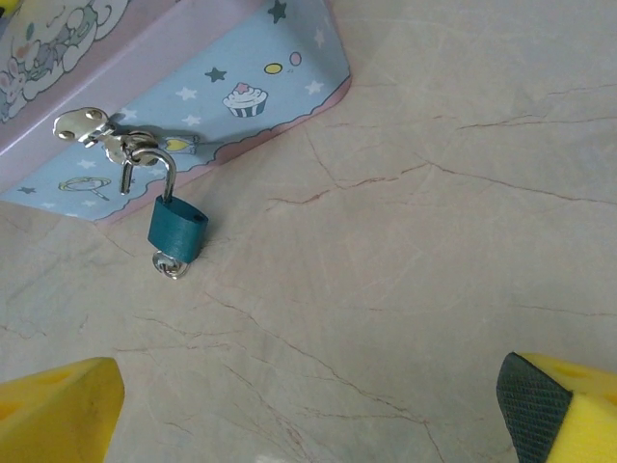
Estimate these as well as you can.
Has the spot at pixel (488,60) got more than 60 mm of space between it and the camera?
Yes.
Has the spot at pixel (584,304) got more than 50 mm of space between it and the camera?
Yes.
Has the spot at pixel (28,226) got more than 530 mm of space between it and the camera?
No.
Has the spot at pixel (115,421) got more than 53 mm of space between it and the camera?
Yes.
Has the spot at pixel (548,381) got more than 50 mm of space between it and the camera?
Yes.
Has the spot at pixel (604,187) got more than 300 mm of space between it and the camera?
No.
how far away is the spot at pixel (349,270) from the camera in this shot
Give it in millimetres.
143 mm.
